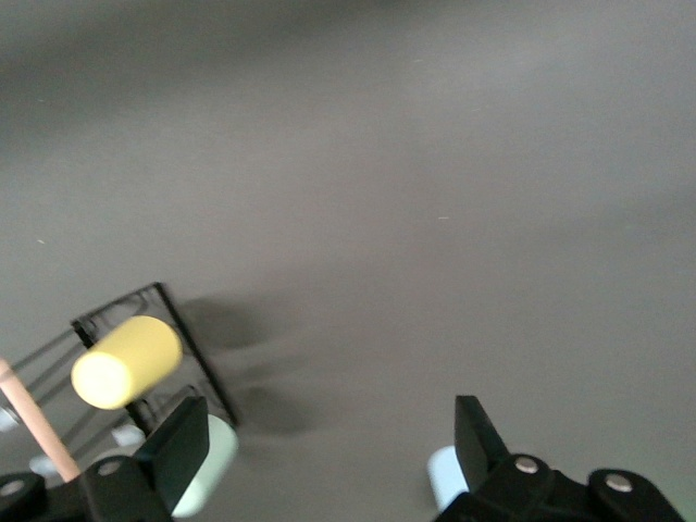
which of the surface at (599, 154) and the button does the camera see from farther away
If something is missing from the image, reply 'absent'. absent
Where along the depth axis is the blue cup, counting from the camera? No need to be exact. If something is missing from the image, reply 'absent'. approx. 55 cm
Point to a yellow cup, then give the depth in centimetres. If something is missing from the image, reply 'absent'. (125, 361), 40 cm
